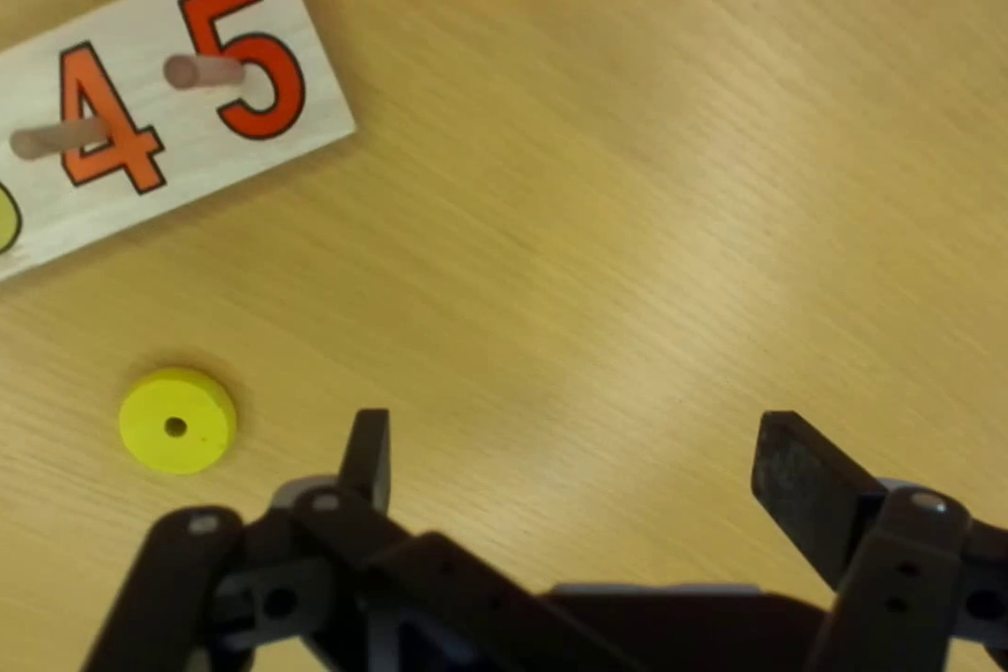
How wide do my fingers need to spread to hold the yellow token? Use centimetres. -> Roughly 3.5 centimetres
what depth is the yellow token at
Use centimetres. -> Roughly 22.3 centimetres
